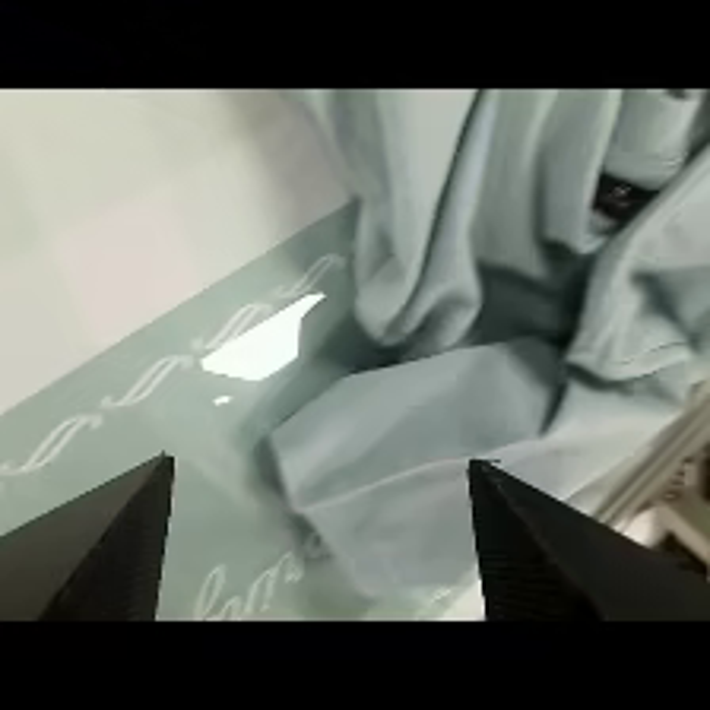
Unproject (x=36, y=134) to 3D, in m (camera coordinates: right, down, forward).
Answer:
(-0.078, -0.062, 0.202)

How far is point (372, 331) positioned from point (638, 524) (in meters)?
0.36

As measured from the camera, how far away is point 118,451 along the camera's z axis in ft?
0.83

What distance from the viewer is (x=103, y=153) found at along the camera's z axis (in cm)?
21.6

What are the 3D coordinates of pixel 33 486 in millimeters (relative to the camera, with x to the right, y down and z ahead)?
(-92, 37, 236)

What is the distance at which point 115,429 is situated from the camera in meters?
0.25

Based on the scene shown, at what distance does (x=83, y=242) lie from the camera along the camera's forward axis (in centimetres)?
22.1

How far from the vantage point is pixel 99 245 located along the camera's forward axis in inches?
8.82

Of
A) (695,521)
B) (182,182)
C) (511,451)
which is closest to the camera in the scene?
(182,182)

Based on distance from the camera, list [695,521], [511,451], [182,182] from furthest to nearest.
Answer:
[695,521]
[511,451]
[182,182]

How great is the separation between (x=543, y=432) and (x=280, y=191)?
14.1 cm

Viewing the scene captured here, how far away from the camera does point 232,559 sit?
0.31 m

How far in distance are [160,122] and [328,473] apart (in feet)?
0.49

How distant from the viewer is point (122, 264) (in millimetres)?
231

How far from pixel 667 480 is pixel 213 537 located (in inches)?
15.67

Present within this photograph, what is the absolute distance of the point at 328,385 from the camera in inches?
12.11

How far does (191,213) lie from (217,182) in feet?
0.04

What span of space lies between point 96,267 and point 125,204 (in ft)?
0.07

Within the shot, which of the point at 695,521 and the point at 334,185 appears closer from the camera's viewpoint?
the point at 334,185

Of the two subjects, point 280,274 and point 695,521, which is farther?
point 695,521

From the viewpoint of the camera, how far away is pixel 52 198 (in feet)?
0.69

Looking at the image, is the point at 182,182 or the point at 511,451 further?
the point at 511,451

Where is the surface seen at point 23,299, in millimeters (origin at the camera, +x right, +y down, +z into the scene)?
(-87, -19, 215)
